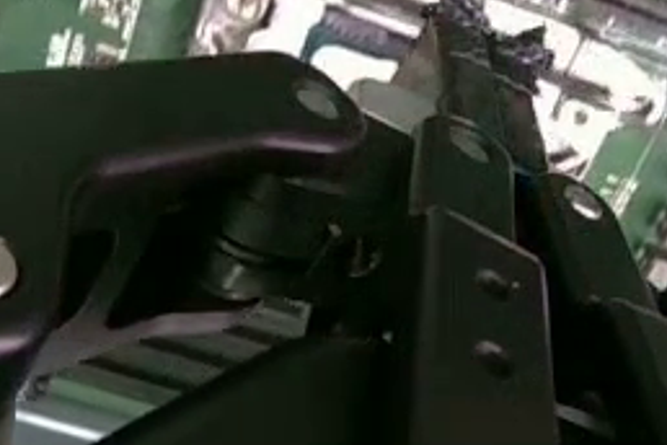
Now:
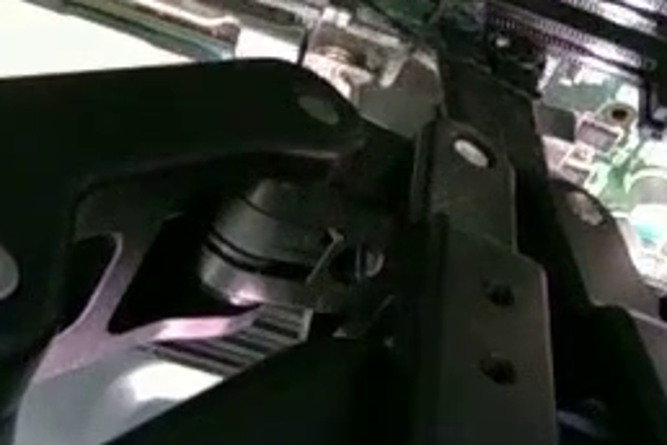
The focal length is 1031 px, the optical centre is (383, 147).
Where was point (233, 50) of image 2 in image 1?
hidden
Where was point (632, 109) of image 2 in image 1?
out of view
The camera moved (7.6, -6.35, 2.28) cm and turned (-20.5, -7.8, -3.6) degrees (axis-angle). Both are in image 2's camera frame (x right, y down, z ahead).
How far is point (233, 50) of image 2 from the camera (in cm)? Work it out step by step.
Same point in image 1: hidden, so can't triangulate
Estimated depth: about 15.8 cm
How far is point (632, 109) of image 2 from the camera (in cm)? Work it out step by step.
Same point in image 1: out of view, so can't triangulate
Estimated depth: about 16.1 cm
